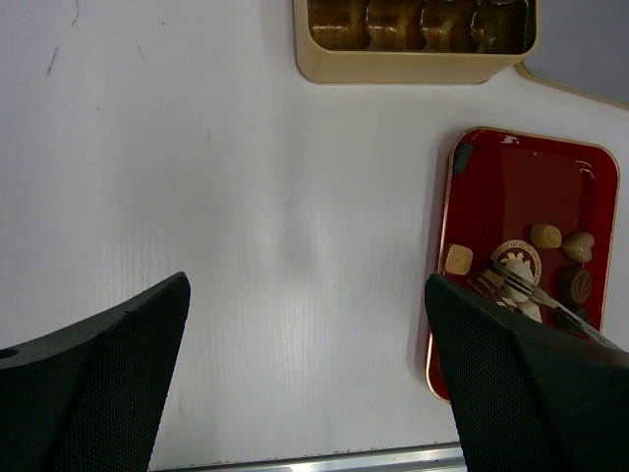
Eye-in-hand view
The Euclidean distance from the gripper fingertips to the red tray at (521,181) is 287 mm.
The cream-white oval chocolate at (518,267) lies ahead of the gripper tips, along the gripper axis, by 115 mm.
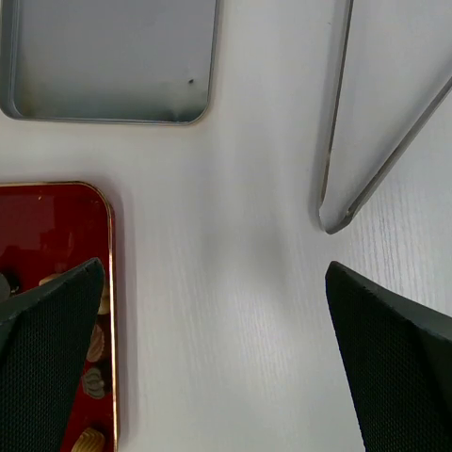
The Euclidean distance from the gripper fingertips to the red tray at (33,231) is 229 mm.
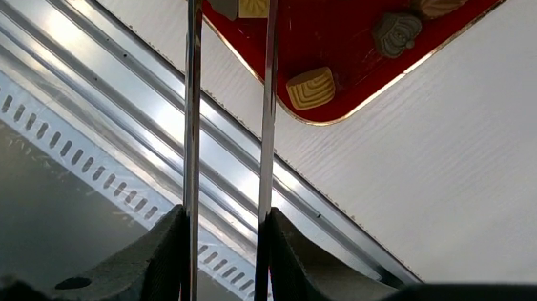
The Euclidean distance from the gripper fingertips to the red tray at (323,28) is 146 mm.
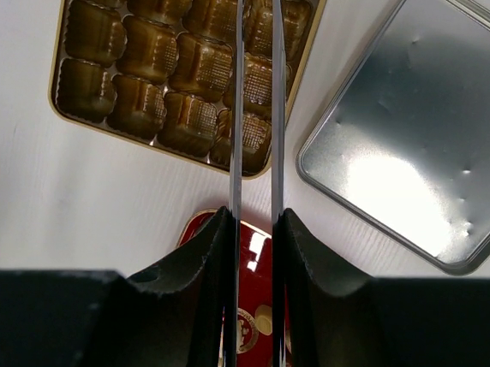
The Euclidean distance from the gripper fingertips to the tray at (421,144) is 195 mm.
